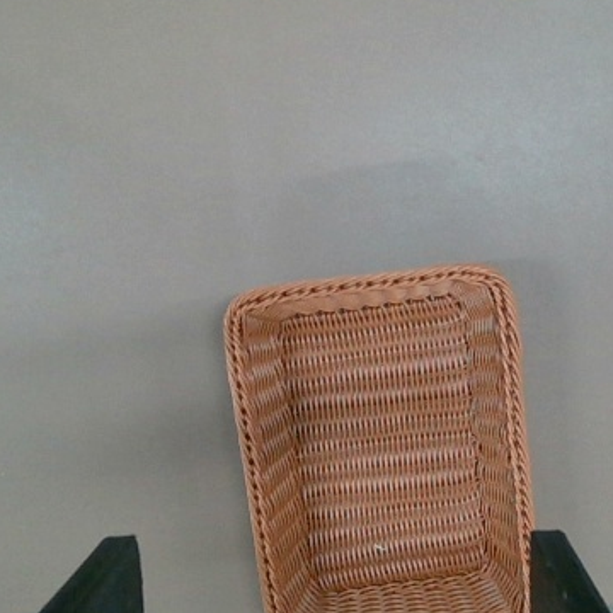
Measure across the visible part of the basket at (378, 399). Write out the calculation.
Real size: about 24.2 cm
Edges: (246, 479), (526, 448)
Size in pixels = sqrt((526 - 246)^2 + (479 - 448)^2) = 282 px
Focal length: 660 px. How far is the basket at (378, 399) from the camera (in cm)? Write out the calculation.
Distance from the camera = focal length * real size / size in pixels = 660 * 24.2 / 282 = 56.6 cm
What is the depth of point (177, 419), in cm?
62.2
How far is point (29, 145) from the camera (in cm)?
59.1
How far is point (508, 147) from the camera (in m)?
0.579
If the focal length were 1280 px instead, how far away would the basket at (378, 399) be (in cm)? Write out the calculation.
Distance from the camera = focal length * real size / size in pixels = 1280 * 24.2 / 282 = 109.8 cm
